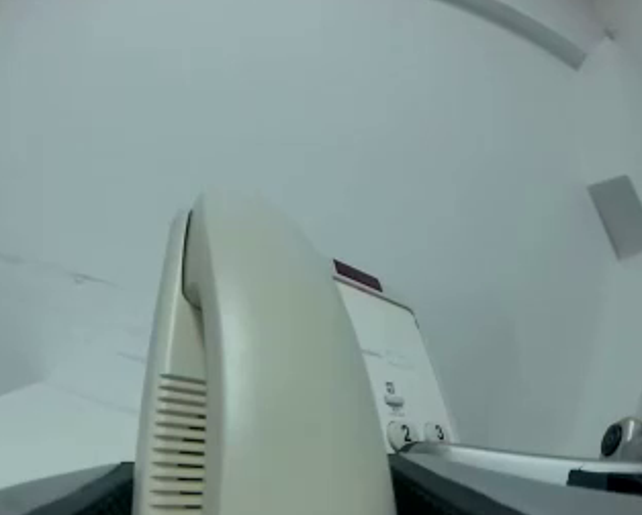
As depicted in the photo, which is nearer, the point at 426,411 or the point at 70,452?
the point at 426,411

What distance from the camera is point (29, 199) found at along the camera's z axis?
593 millimetres

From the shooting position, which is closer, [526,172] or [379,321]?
[379,321]

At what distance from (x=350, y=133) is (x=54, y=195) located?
2.446 ft

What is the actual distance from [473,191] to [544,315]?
0.368 m

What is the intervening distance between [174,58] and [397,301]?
869mm

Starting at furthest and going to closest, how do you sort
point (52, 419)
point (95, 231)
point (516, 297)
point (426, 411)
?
point (516, 297) → point (95, 231) → point (52, 419) → point (426, 411)

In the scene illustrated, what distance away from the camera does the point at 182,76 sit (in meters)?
0.701

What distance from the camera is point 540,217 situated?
0.781m

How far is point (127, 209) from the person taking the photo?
627 mm

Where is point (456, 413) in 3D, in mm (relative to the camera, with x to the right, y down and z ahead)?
(336, 356, 664)

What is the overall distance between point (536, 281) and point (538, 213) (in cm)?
17.9

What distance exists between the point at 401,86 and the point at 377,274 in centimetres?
49.4

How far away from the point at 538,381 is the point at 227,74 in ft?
3.623

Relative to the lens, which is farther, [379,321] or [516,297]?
[516,297]

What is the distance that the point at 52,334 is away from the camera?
1.801ft

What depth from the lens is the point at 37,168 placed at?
60.9 centimetres

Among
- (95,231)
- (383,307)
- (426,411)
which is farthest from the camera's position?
(95,231)

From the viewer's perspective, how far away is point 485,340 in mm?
703

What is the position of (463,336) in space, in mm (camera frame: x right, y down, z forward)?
(336, 173, 695)

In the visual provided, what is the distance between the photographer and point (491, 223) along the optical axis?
2.466 feet

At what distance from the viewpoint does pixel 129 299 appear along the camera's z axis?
595 mm

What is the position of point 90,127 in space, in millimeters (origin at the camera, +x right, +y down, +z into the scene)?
(-566, -362, 646)
